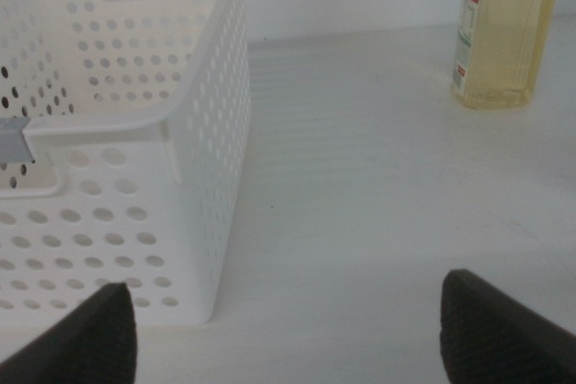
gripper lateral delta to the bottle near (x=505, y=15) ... Right by 6.6 inches.
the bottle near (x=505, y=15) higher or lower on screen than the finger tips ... Higher.
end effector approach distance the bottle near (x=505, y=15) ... 11.8 inches.
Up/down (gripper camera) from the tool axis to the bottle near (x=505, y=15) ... Up.
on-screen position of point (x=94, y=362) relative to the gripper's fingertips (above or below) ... Below.
